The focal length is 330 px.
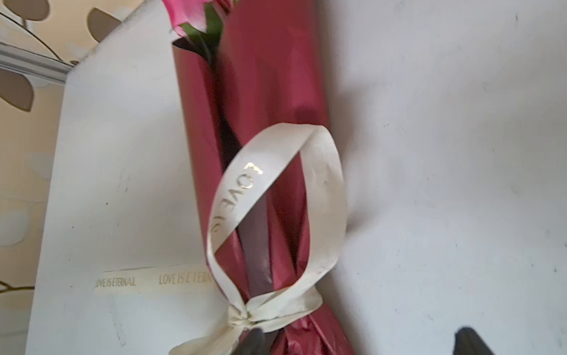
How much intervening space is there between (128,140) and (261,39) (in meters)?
0.338

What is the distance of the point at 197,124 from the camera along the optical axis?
9.86 inches

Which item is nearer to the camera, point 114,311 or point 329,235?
point 329,235

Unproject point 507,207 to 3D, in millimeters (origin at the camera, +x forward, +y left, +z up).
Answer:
(154, -117, -16)

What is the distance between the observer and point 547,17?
146mm

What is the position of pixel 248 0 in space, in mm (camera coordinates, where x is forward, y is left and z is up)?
(243, 23, 119)

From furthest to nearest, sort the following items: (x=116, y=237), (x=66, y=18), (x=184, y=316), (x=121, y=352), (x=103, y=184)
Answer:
(x=66, y=18), (x=103, y=184), (x=116, y=237), (x=121, y=352), (x=184, y=316)

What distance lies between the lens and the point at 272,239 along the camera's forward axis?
21.4 cm

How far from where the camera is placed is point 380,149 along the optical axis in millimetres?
216

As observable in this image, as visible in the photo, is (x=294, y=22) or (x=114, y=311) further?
(x=114, y=311)

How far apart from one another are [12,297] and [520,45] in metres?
0.876

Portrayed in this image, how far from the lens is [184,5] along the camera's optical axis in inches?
12.02

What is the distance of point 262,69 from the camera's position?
0.240 meters

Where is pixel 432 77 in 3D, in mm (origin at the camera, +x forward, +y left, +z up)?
(193, -95, 60)

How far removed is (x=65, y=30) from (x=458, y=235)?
0.770 m

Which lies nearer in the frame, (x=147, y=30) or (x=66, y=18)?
(x=147, y=30)

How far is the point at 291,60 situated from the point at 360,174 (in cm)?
9.1

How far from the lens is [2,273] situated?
736mm

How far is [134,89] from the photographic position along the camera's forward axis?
0.529 m

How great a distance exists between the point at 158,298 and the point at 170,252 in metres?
0.047

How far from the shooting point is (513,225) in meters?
0.151

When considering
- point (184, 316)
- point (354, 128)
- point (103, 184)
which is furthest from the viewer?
point (103, 184)

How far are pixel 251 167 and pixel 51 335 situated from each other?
22.35 inches
